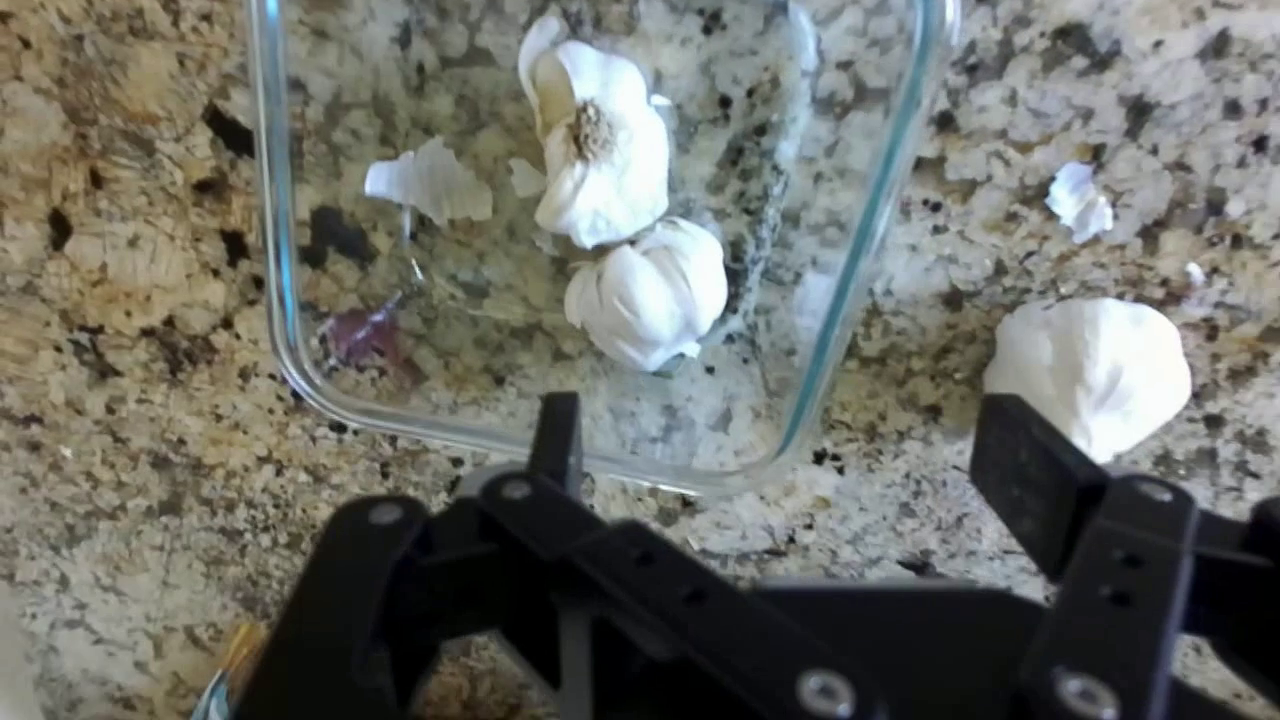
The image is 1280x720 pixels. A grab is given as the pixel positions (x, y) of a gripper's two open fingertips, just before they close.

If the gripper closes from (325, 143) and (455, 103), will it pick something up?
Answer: No

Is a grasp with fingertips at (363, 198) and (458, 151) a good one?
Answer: Yes

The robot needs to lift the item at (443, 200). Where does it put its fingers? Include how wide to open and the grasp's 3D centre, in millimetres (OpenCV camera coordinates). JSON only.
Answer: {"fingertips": [[367, 209], [465, 150]], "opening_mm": 43, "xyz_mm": [-78, -62, 249]}

